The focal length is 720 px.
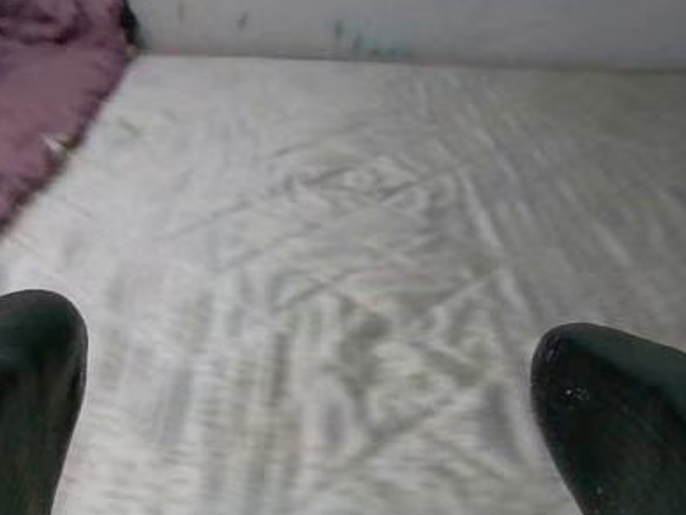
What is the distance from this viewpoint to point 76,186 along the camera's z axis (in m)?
0.87

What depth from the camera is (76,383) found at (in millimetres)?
98

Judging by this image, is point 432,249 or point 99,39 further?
point 99,39

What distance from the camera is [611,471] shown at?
0.09 m

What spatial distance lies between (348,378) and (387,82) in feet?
2.52

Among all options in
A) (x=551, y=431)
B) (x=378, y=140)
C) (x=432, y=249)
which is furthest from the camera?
(x=378, y=140)

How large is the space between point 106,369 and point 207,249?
20.8 centimetres

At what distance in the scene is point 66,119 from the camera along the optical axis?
989mm

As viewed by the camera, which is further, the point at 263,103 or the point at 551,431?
the point at 263,103

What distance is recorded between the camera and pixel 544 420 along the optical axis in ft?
0.34

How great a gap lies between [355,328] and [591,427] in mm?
589

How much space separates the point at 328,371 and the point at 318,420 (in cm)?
6.2

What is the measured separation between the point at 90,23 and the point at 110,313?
2.416 feet

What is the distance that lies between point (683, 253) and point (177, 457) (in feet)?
2.06

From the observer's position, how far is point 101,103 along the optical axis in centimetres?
109.8

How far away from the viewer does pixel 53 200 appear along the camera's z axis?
33.06 inches

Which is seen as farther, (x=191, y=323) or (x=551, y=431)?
(x=191, y=323)

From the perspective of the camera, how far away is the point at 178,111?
3.571ft

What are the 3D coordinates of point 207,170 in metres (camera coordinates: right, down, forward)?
(-0.179, -0.113, 0.930)

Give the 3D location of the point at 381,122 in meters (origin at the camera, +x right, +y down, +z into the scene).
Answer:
(0.055, -0.203, 1.110)

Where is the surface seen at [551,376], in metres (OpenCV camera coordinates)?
(0.028, 0.016, 0.101)

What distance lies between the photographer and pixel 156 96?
1.14m

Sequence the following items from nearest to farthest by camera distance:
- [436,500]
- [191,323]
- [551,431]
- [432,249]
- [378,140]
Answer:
[551,431], [436,500], [191,323], [432,249], [378,140]
